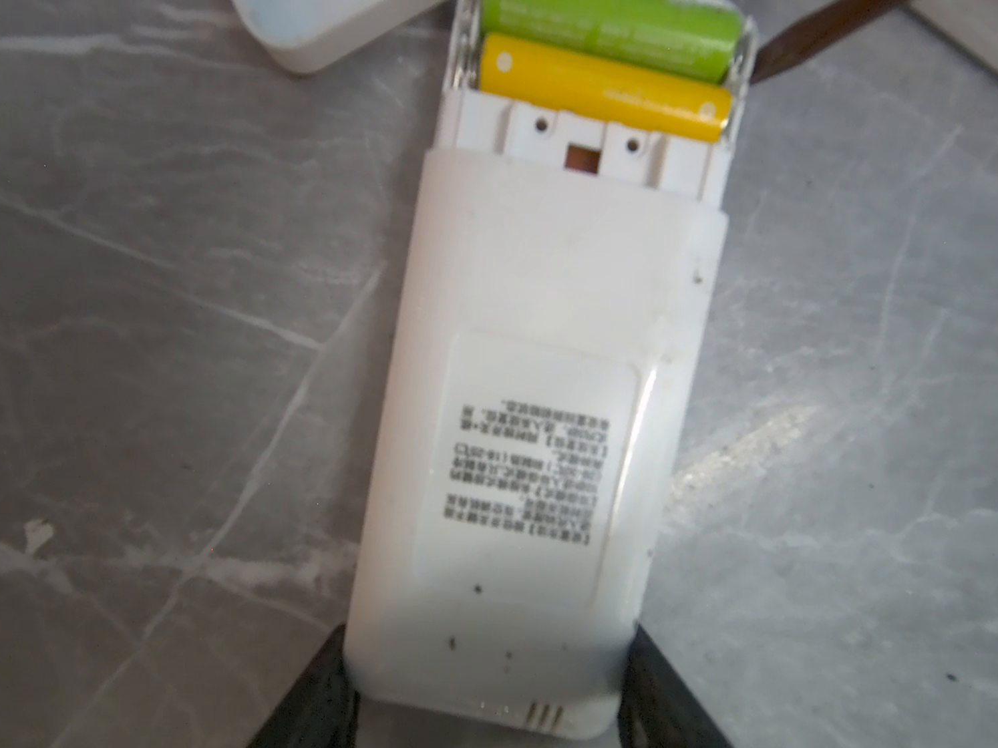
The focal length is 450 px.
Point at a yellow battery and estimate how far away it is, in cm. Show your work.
Position in the image: (559, 79)
Edge pixels: (481, 60), (727, 119)
Size in pixels = √((727 - 481)² + (119 - 60)²) = 253 px
Physical size ≈ 4.3 cm
Distance = focal length · physical size / size in pixels = 450 · 4.3 / 253 = 7.6 cm
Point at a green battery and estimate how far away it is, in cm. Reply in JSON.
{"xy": [679, 37], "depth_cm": 7.5}
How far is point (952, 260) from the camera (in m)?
0.092
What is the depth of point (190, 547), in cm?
9.6
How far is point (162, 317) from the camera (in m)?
0.091
